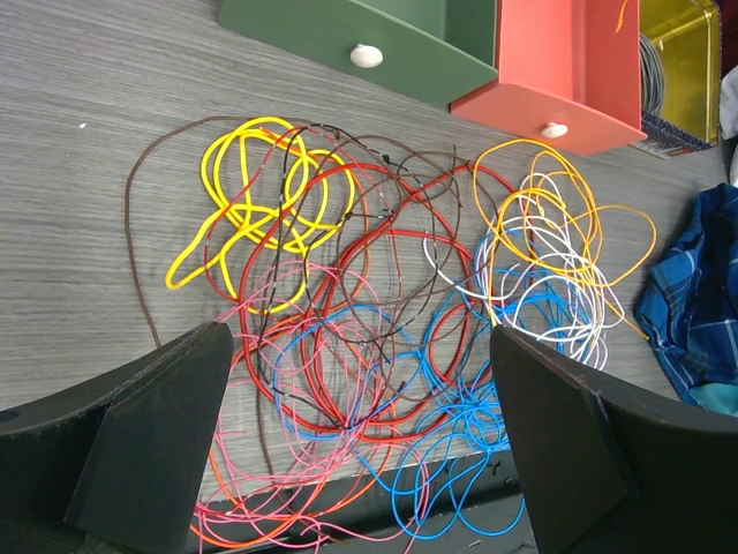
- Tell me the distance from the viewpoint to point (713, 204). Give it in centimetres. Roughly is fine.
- 55 cm
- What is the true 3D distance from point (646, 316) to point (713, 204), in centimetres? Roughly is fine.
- 19 cm
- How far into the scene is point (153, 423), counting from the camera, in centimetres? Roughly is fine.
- 10 cm
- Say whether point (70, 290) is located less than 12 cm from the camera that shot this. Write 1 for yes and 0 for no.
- 0
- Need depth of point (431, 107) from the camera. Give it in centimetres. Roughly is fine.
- 37 cm
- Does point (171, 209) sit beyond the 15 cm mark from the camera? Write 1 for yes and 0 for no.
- 1
